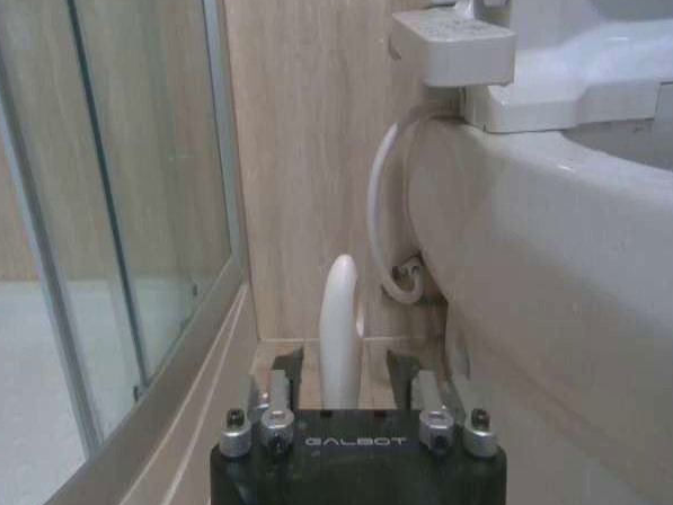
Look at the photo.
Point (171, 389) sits 0.594 meters from the camera.
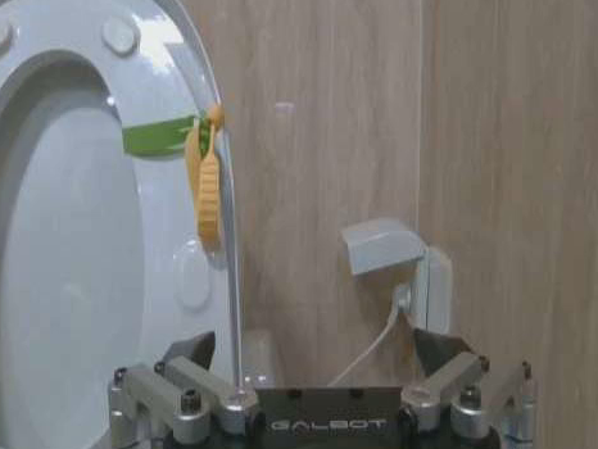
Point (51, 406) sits 0.432 meters from the camera.
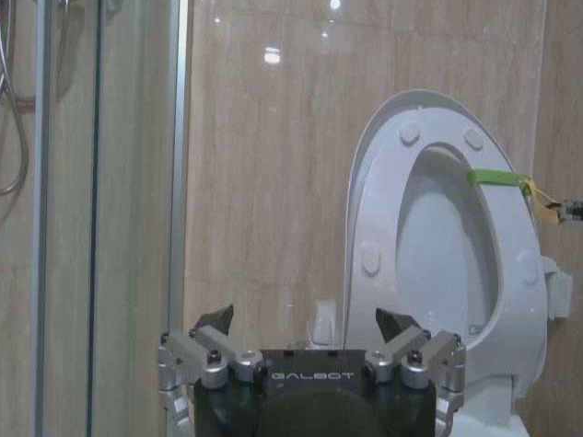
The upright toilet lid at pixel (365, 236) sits 0.561 meters from the camera.
